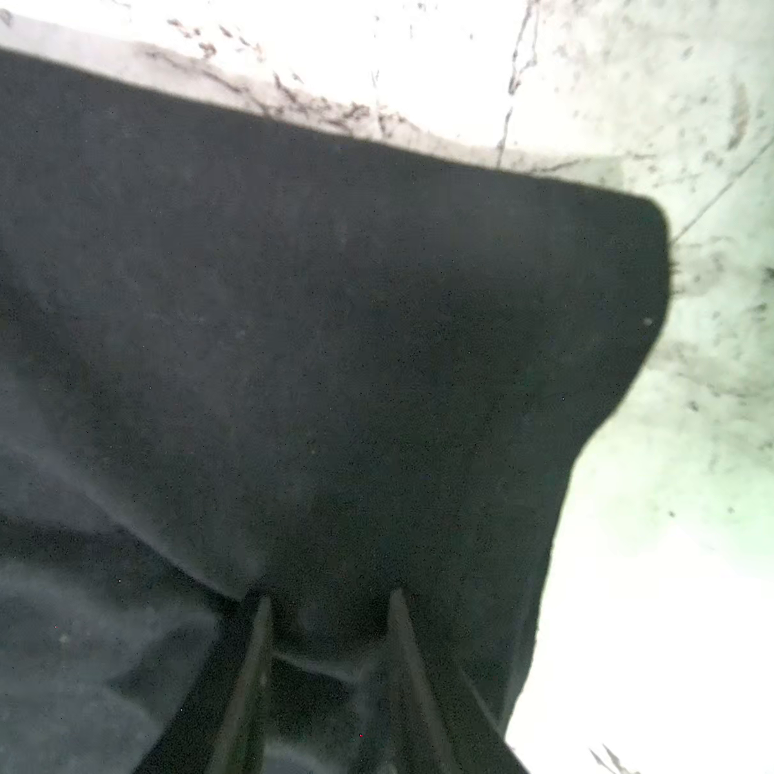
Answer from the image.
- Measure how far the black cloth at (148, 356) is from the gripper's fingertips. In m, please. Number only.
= 0.066
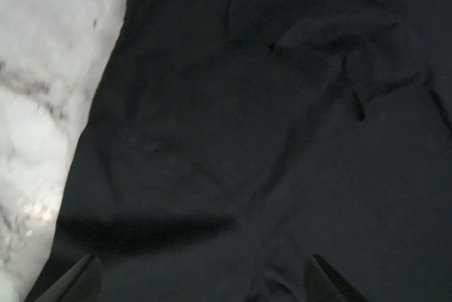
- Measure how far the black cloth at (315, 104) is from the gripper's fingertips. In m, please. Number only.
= 0.173
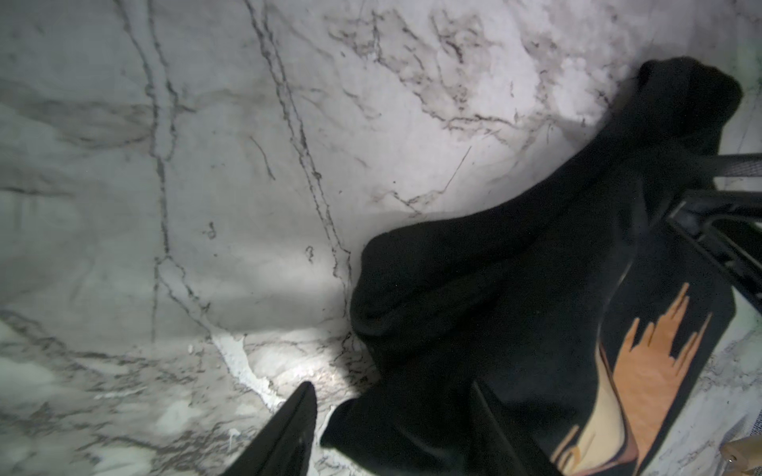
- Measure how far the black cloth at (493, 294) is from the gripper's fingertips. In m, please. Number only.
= 0.062
